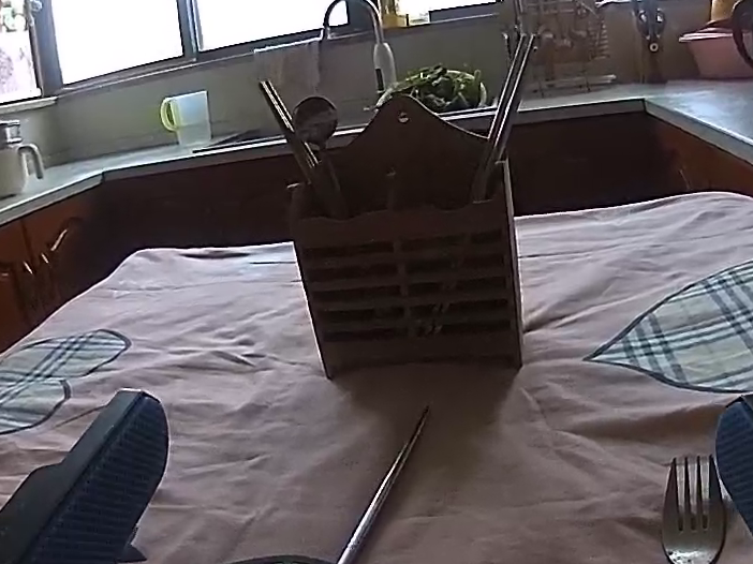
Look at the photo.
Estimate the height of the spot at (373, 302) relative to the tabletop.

5.0cm.

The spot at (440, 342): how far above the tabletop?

1.6cm.

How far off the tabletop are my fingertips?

14.3cm.

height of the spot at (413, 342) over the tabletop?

1.7cm.

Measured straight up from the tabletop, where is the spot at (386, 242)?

9.0cm.

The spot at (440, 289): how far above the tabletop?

5.5cm.

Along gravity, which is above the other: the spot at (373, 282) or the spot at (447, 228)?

The spot at (447, 228).

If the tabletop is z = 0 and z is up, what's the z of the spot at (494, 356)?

0.0cm.

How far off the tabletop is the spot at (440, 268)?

6.8cm.

